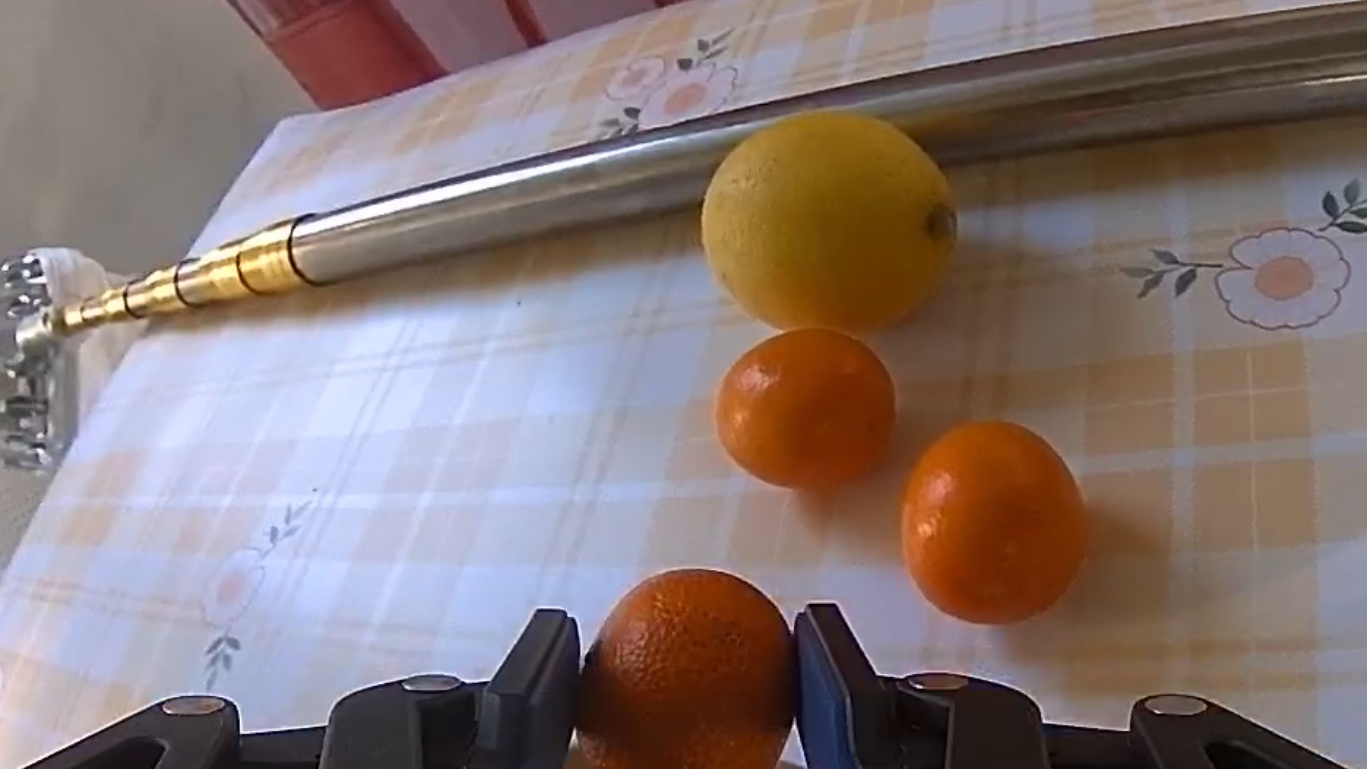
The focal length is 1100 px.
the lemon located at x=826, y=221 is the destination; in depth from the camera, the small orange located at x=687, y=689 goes farther
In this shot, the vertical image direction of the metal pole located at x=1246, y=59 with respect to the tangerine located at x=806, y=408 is up.
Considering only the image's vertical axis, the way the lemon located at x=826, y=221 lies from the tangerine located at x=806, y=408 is up.
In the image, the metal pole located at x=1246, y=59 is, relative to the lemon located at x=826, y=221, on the right.
